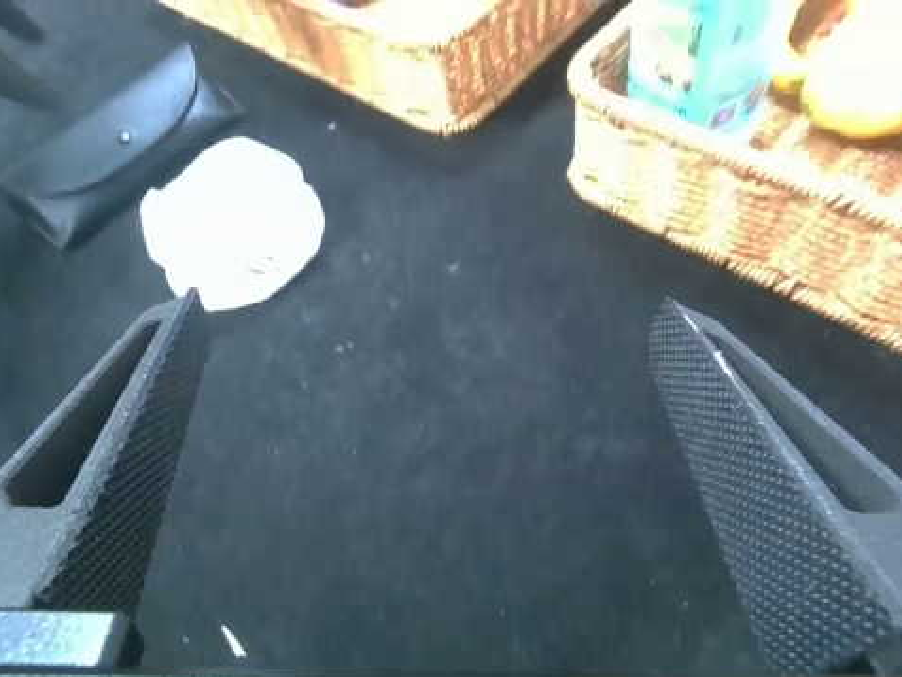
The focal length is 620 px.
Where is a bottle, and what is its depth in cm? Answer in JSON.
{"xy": [702, 40], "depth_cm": 25.4}
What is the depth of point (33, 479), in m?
0.082
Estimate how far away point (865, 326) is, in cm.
25.8
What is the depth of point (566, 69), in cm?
38.9
